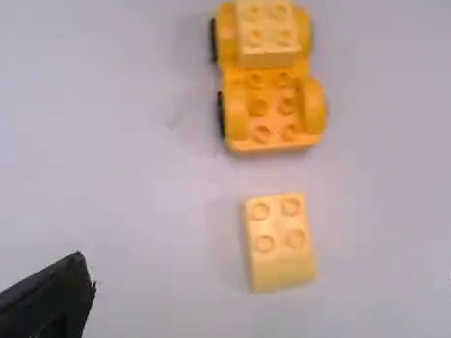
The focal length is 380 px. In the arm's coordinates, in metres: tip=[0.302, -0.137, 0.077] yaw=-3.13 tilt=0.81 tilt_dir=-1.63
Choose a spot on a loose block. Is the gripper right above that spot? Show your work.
Loose block: pixel (279, 244)
Spot straight below the gripper: (259, 273)
Error right in the picture ≈ 0.010 m
Error up in the picture ≈ 0.014 m
Picture right, in the arm's axes = (cos(yaw), sin(yaw)) = (cos(-3.13), sin(-3.13)) = (-1.000, -0.012)
Picture up, in the arm's axes = (-sin(yaw), cos(yaw)) = (0.012, -1.000)
Move = error right * picture right + error up * picture up = 0.010 * (-1.000, -0.012) + 0.014 * (0.012, -1.000) = (-0.010, -0.014) m
Target = tip + move = (0.302, -0.137) + (-0.010, -0.014) = (0.292, -0.151) m
Length of the move = sqrt((-0.010)^2 + (-0.014)^2) = 0.017 m
Lined up (within 0.02 m)? 0.017 < 0.02, so yes
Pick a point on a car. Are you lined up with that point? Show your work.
Car: pixel (271, 109)
Spot straight below the gripper: (259, 273)
Error right in the picture ≈ 0.006 m
Error up in the picture ≈ 0.087 m
Picture right, in the arm's axes = (cos(yaw), sin(yaw)) = (cos(-3.13), sin(-3.13)) = (-1.000, -0.012)
Picture up, in the arm's axes = (-sin(yaw), cos(yaw)) = (0.012, -1.000)
Move = error right * picture right + error up * picture up = 0.006 * (-1.000, -0.012) + 0.087 * (0.012, -1.000) = (-0.005, -0.087) m
Target = tip + move = (0.302, -0.137) + (-0.005, -0.087) = (0.297, -0.224) m
Length of the move = sqrt((-0.005)^2 + (-0.087)^2) = 0.087 m
Lined up (within 0.02 m)? 0.087 >= 0.02, so no
